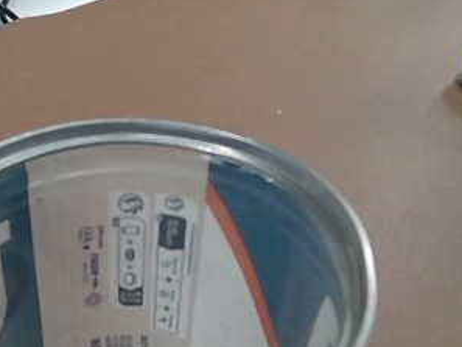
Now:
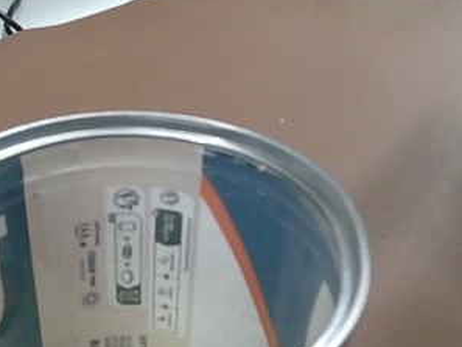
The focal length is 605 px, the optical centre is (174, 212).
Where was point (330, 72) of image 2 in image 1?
[326, 63]
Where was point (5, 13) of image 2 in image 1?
[0, 1]
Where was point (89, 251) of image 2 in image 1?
[92, 253]
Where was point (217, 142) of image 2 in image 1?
[223, 151]
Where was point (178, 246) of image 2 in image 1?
[181, 250]
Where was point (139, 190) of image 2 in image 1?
[143, 195]
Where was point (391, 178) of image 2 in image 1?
[387, 170]
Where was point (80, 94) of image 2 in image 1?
[76, 84]
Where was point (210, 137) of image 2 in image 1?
[216, 146]
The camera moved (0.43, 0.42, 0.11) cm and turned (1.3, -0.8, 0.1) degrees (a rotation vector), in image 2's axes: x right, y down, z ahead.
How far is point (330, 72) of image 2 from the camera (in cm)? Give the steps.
Same point in image 1: (326, 63)
Lens distortion: small
Without the rotation = (326, 63) rotated by (-1.3, 0.8, -0.1) degrees = (334, 77)
Parallax in y = 77 - 72 = 5 px, too small to triangulate
Estimated depth ≈ 63.7 cm
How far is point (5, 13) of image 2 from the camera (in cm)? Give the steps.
Same point in image 1: (0, 1)
Lens distortion: small
Without the rotation = (0, 1) rotated by (-1.3, 0.8, -0.1) degrees = (10, 17)
Parallax in x = 10 - 5 = 5 px, too small to triangulate
Estimated depth ≈ 66.7 cm
